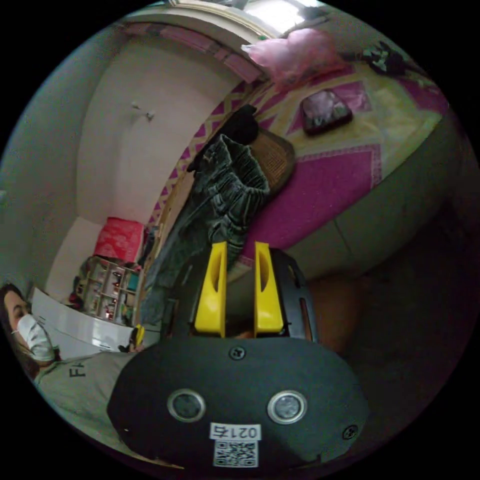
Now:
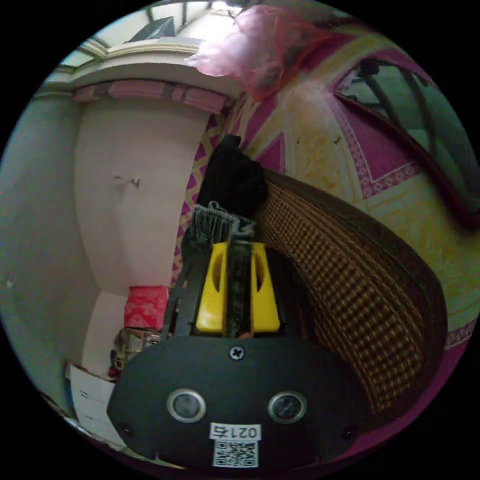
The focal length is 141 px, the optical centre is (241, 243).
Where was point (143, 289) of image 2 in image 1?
[121, 221]
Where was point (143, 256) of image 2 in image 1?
[130, 189]
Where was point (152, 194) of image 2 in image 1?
[160, 132]
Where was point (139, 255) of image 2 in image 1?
[127, 187]
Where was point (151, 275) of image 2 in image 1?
[132, 211]
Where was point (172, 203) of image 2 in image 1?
[176, 146]
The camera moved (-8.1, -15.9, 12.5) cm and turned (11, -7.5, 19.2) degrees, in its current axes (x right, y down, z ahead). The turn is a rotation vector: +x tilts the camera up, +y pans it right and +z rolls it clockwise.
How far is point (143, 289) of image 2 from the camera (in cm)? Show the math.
Same point in image 1: (121, 221)
Lens distortion: too large to triangulate
Depth ≈ 322.5 cm
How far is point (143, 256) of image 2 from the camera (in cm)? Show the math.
Same point in image 1: (130, 189)
Lens distortion: too large to triangulate
Depth ≈ 270.0 cm
